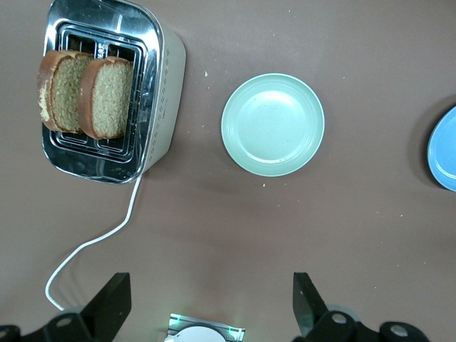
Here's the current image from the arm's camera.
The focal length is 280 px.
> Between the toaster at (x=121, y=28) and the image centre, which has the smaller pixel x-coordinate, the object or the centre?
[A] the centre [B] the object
B
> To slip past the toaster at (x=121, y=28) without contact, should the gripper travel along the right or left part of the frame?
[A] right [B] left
A
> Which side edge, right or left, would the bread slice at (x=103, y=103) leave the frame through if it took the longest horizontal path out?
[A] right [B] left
A
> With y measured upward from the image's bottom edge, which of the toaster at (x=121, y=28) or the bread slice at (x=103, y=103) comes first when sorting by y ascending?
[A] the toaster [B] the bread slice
B
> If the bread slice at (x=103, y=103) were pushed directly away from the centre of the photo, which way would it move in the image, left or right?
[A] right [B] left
B
